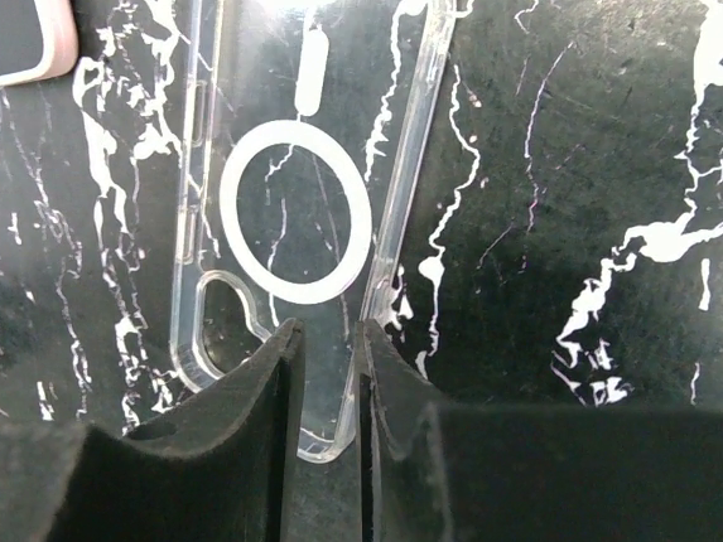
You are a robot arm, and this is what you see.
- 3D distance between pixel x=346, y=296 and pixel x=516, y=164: 6.5 cm.
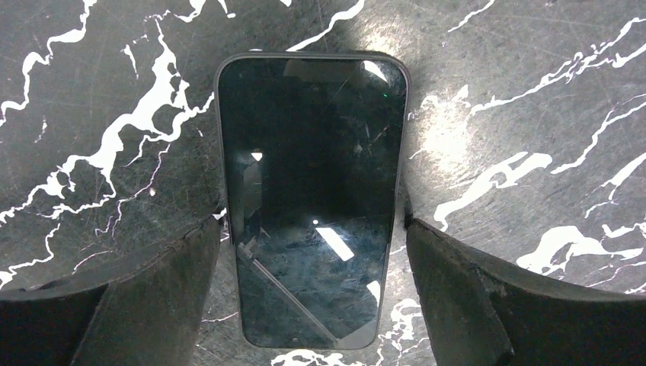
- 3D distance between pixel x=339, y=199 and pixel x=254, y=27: 7.3 cm.
